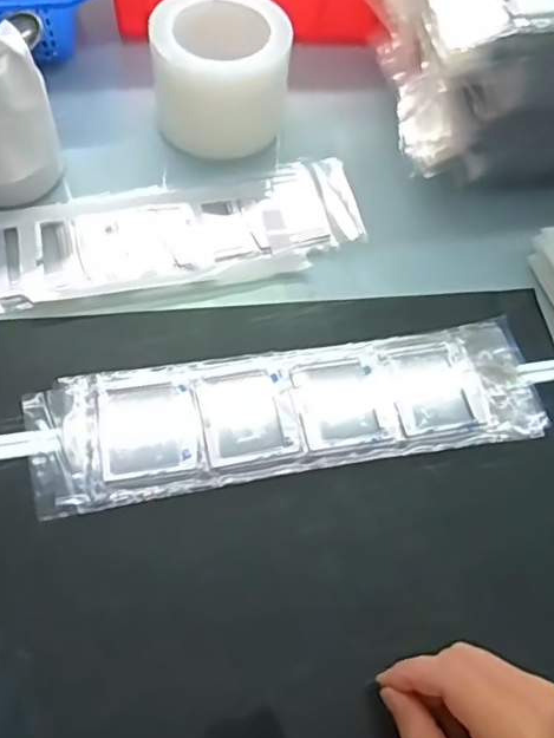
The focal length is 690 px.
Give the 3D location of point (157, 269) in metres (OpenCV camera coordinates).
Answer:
(-0.089, -0.074, 0.506)

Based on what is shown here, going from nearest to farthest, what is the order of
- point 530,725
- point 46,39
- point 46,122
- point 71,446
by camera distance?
point 530,725 < point 71,446 < point 46,122 < point 46,39

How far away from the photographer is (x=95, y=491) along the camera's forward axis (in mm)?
426

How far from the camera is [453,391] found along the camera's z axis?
0.48 metres

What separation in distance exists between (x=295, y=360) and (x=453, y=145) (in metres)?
0.21

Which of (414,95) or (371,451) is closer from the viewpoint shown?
(371,451)

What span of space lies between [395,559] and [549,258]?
0.26m

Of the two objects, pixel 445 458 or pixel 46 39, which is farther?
pixel 46 39

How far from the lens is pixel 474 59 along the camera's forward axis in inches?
17.97

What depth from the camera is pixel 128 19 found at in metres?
0.61

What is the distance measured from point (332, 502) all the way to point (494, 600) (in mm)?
116

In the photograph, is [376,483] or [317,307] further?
[317,307]

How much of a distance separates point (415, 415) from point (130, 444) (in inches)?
7.45

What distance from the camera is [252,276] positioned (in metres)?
0.52

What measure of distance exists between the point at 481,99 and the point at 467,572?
0.35m

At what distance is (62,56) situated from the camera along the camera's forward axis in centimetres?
59.5

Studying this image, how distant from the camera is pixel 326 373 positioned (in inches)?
18.69

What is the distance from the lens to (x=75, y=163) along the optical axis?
1.963ft

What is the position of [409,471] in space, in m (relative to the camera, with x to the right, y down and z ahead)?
(0.087, 0.067, 0.458)

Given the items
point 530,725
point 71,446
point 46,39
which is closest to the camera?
point 530,725

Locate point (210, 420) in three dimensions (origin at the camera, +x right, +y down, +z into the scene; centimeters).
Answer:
(-4.3, 3.4, 45.0)

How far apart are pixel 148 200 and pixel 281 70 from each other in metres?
0.15

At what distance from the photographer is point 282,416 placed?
456 millimetres
